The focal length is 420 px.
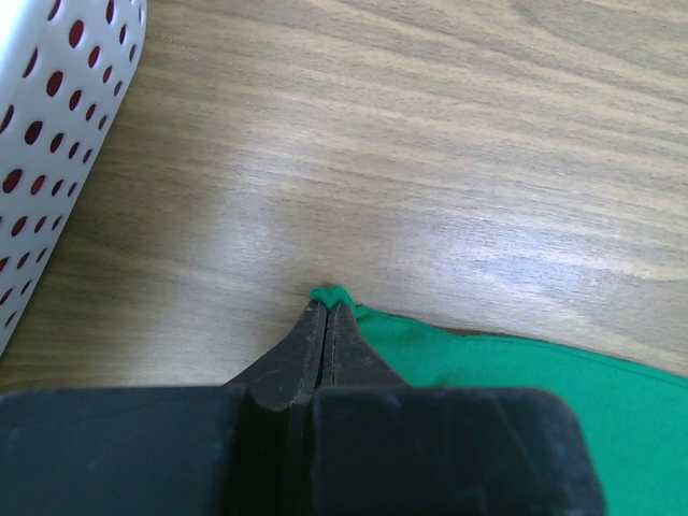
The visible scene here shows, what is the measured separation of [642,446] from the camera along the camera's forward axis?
6.62 inches

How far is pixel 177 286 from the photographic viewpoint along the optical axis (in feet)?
0.488

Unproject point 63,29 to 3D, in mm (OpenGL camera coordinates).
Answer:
(-57, 47, -84)

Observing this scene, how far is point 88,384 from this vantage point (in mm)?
150

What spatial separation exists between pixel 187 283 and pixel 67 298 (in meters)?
0.042

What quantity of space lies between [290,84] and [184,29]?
39 mm

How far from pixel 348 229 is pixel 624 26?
124 mm

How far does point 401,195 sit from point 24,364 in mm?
147

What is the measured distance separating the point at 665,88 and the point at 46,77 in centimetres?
19.4

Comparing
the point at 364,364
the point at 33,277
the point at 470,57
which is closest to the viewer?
the point at 364,364

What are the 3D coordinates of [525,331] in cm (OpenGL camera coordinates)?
(6.8, -2.6, -16.0)

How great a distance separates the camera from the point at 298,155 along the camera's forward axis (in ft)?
0.483

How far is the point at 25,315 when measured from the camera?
14.6 cm

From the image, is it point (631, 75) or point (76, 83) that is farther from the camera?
point (631, 75)

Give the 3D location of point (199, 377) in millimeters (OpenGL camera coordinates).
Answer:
(-54, -41, -153)

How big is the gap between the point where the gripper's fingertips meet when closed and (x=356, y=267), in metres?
0.018

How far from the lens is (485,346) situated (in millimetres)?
159

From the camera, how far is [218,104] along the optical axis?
144mm

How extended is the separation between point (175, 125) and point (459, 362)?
0.133 m

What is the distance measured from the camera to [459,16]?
0.480 feet

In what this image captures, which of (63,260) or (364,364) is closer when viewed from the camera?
(364,364)

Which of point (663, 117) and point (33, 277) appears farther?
point (663, 117)

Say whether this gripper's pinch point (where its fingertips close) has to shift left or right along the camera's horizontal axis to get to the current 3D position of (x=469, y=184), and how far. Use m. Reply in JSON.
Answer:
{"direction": "right", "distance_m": 0.050}

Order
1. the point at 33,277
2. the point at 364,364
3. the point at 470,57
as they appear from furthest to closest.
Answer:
the point at 470,57
the point at 33,277
the point at 364,364

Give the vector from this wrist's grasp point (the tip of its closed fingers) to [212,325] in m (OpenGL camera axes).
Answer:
(-0.043, -0.006, -0.002)

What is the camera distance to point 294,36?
143 mm

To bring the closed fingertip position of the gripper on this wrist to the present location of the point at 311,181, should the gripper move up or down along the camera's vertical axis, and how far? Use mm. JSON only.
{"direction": "up", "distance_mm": 45}
